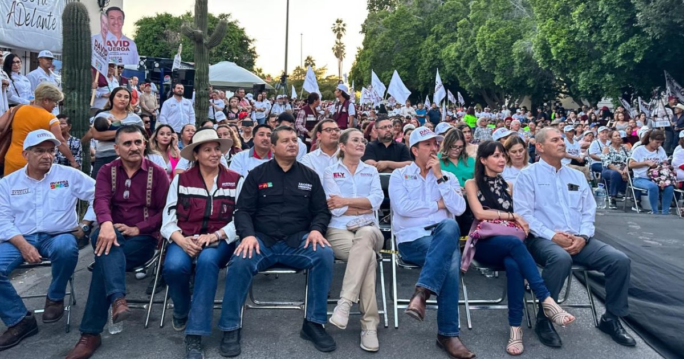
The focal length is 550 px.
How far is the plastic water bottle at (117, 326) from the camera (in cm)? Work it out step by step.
Opposite edges: (111, 307), (109, 333)
Actual size ≈ 21.5 cm
Apparent size = √((111 - 109)² + (333 - 307)²) = 26 px
Depth = focal length · actual size / apparent size = 550 · 21.5 / 26 = 454.8 cm
